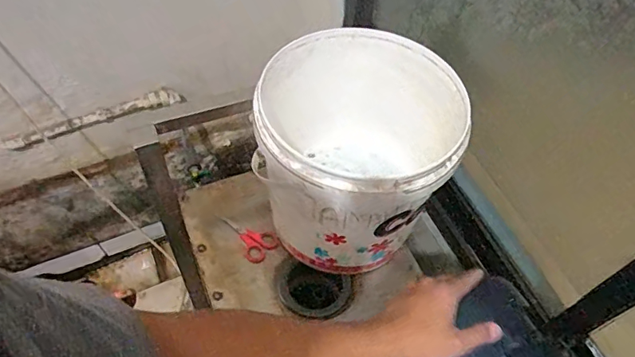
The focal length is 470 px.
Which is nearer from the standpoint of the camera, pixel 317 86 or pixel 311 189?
pixel 311 189

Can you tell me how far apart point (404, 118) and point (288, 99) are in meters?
0.228

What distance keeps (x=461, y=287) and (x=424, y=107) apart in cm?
42.1

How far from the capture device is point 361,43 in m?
0.762

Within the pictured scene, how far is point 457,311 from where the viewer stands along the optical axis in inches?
20.78

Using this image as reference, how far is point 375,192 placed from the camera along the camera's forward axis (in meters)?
0.602

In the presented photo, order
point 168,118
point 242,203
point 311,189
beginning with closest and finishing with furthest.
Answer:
1. point 311,189
2. point 242,203
3. point 168,118

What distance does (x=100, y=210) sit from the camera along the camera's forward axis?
1372 mm

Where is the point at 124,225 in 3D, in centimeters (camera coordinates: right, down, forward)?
(-58.8, 14.2, 144.6)

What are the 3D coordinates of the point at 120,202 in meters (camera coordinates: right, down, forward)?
(-0.575, 0.071, 1.379)

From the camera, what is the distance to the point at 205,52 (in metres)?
1.217

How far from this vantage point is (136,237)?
1536mm

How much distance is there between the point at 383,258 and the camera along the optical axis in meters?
0.807

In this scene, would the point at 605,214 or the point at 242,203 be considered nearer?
the point at 605,214

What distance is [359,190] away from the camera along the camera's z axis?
597mm

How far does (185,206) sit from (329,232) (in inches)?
12.48

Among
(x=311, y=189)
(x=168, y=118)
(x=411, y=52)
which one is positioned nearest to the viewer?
(x=311, y=189)

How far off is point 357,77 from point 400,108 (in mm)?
115

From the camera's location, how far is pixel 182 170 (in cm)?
139.6

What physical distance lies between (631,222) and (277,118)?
1.958 feet

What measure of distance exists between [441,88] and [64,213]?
1.087 metres

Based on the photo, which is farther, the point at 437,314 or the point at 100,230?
the point at 100,230

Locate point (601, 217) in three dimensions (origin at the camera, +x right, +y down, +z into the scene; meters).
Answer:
(0.334, 0.046, 0.557)
